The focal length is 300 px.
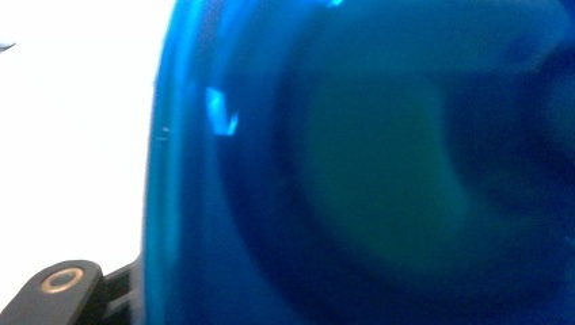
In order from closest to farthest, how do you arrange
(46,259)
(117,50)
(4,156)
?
(46,259)
(4,156)
(117,50)

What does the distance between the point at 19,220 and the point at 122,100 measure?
0.101m

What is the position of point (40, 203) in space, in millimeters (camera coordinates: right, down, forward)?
(-163, 27, 192)

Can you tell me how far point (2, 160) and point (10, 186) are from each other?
21mm

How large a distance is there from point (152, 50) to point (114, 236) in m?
0.144

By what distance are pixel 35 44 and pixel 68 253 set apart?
173 mm

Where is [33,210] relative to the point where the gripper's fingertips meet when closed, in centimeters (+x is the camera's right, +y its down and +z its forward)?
(-17.6, 2.4, 7.7)

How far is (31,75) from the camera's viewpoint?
224 millimetres

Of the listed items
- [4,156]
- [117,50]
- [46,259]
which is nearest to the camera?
[46,259]

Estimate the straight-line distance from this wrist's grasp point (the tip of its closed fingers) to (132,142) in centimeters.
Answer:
15.2

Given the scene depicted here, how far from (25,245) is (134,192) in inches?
2.84

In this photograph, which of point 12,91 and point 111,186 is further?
point 12,91

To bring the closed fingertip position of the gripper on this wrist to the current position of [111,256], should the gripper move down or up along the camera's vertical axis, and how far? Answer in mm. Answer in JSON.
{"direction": "down", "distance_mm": 51}

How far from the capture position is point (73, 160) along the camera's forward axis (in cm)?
20.2

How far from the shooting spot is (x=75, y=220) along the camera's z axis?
18.9 centimetres

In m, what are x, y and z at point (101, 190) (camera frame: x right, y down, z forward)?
(-0.125, 0.018, 0.195)

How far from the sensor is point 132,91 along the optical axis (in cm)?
22.0

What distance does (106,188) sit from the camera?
0.195 metres

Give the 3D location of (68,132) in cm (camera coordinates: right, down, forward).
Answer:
(-15.7, -2.2, 20.9)

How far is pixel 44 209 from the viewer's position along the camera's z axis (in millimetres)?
191

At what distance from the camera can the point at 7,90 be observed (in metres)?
0.220

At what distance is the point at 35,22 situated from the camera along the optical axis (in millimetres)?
241

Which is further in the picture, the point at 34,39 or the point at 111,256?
the point at 34,39

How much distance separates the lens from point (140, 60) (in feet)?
0.753

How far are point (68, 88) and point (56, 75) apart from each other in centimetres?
1.7

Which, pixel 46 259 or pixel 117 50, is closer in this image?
pixel 46 259
